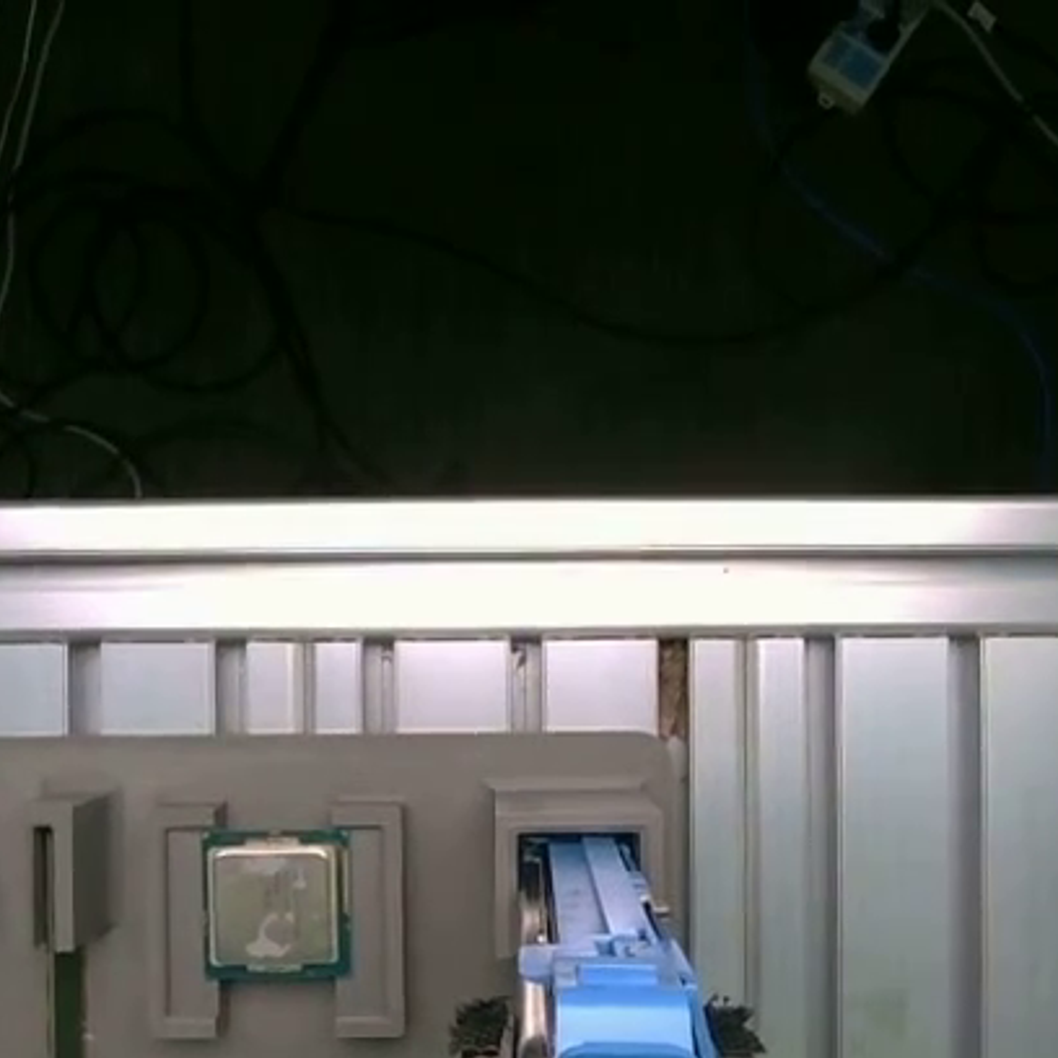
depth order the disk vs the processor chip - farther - The processor chip
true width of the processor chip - 1.4 inches
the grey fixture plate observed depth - 10.6 inches
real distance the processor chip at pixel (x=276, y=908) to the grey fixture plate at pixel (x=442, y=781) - 2.1 inches
